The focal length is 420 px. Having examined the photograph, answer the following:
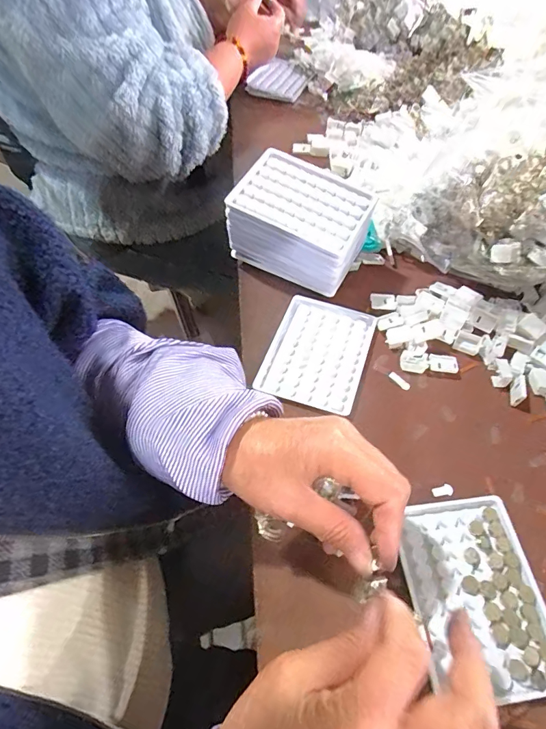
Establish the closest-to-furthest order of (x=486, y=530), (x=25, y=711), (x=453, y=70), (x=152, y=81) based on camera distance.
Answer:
(x=25, y=711) → (x=486, y=530) → (x=152, y=81) → (x=453, y=70)

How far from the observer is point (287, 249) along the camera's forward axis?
16.87 inches

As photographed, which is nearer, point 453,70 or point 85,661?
point 85,661

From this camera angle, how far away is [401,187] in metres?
0.547

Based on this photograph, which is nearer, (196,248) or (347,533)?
(347,533)

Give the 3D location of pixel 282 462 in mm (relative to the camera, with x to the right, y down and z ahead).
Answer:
(7, 59, 249)

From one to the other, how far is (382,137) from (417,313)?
0.362m

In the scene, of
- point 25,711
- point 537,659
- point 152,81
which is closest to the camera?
point 25,711

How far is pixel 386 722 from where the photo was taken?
0.531 ft

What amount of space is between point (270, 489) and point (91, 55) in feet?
1.836

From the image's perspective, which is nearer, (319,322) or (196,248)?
(319,322)

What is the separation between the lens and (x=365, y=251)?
0.502m

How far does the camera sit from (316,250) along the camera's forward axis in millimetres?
409

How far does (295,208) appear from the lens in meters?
0.427

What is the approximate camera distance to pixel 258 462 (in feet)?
0.839

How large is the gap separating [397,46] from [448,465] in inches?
34.28

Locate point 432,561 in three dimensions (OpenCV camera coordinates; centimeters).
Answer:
(12.0, 14.8, 29.7)

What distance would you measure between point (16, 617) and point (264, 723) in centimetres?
14.0

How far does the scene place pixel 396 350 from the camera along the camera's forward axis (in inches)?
16.67

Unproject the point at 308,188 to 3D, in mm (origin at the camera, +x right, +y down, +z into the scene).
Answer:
(40, -180, 439)

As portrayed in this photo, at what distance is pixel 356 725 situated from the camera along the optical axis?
162 millimetres

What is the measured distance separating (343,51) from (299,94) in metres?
0.154

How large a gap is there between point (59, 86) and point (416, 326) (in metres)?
0.522
